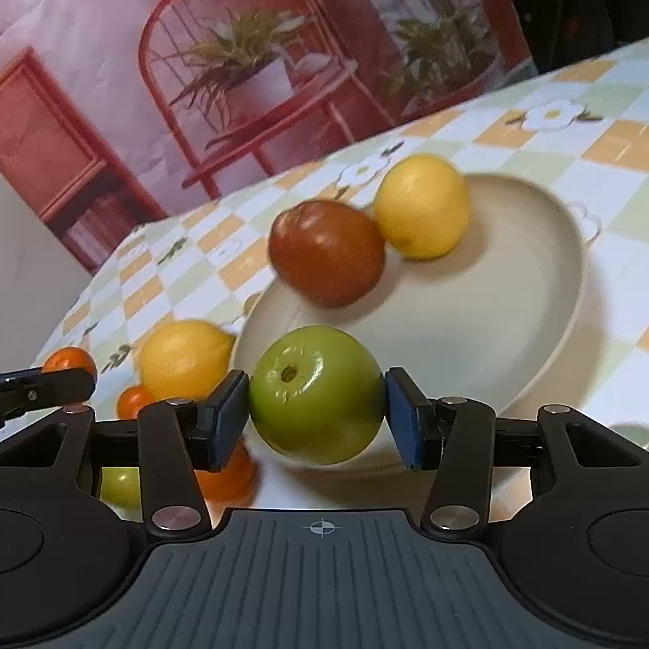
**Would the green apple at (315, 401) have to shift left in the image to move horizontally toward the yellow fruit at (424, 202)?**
No

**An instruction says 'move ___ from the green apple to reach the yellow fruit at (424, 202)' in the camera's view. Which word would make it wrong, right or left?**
Left

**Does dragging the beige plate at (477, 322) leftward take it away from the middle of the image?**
No

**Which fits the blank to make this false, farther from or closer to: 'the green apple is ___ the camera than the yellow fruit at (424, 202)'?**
Farther from

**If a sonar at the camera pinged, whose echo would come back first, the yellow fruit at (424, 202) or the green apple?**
The green apple

